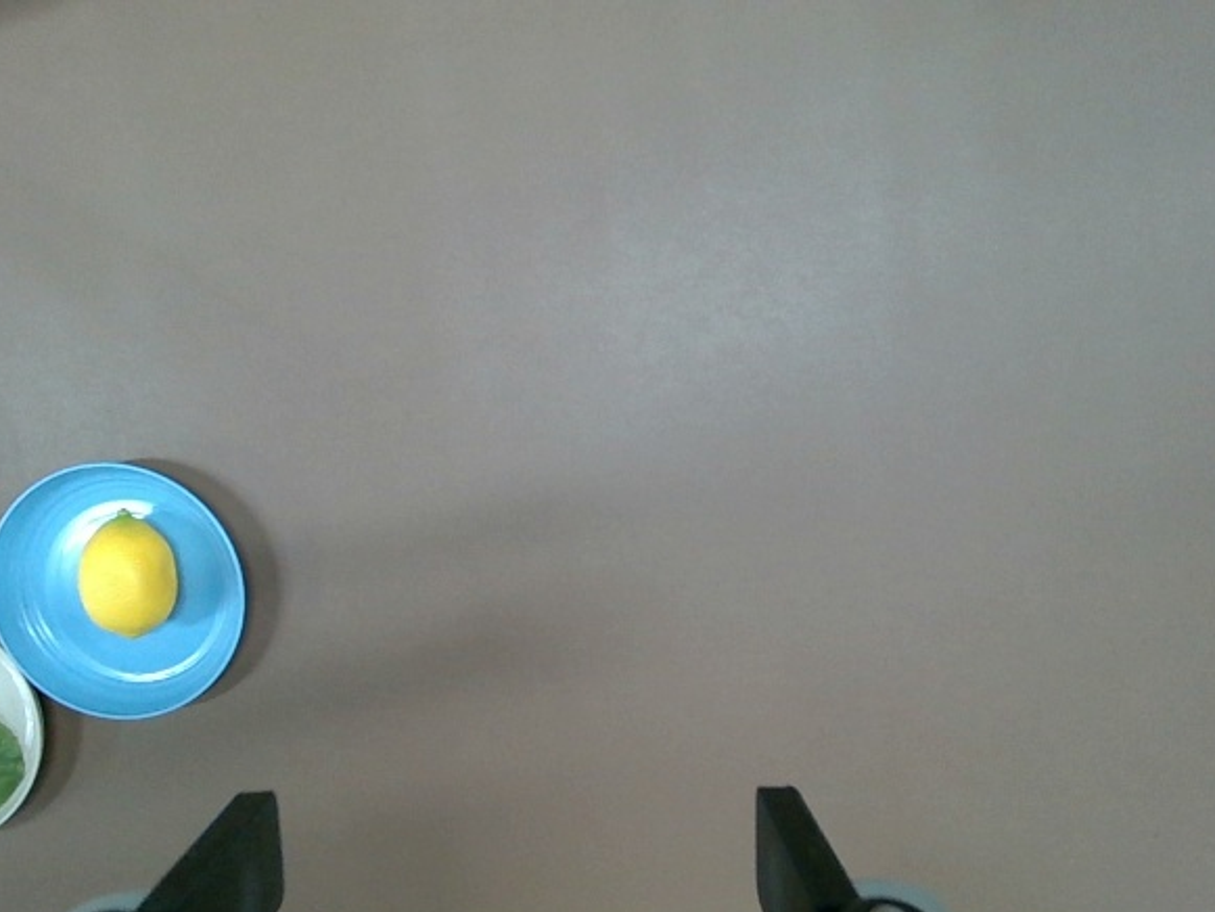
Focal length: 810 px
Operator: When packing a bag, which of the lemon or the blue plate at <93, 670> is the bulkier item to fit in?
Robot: the blue plate
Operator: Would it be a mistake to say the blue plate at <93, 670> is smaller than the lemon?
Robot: yes
